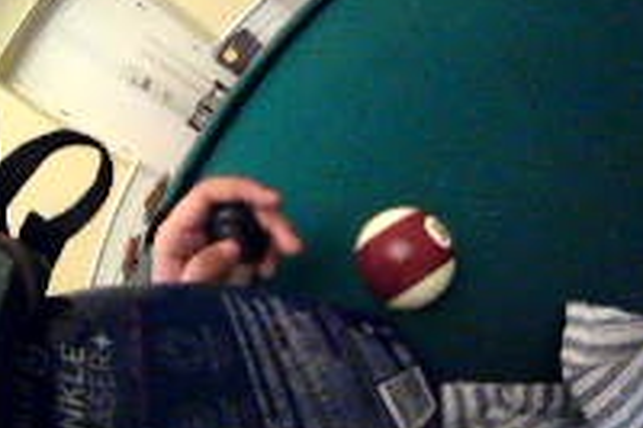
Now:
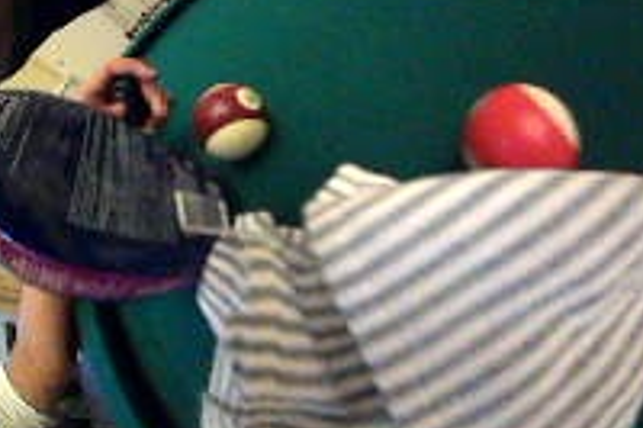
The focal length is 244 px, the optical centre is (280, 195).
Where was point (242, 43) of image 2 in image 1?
[349, 135]
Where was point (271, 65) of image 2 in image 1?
[406, 163]
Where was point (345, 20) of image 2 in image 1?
[474, 95]
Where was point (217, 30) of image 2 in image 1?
[304, 120]
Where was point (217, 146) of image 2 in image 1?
[399, 299]
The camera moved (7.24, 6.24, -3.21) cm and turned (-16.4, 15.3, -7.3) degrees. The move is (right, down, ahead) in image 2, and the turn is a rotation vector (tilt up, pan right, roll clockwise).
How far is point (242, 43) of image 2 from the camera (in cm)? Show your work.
Same point in image 1: (349, 135)
Lens distortion: too large to triangulate
Depth by eye ≈ 28.9 cm
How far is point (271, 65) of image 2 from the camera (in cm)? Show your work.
Same point in image 1: (406, 163)
Lens distortion: too large to triangulate
Depth by eye ≈ 24.1 cm
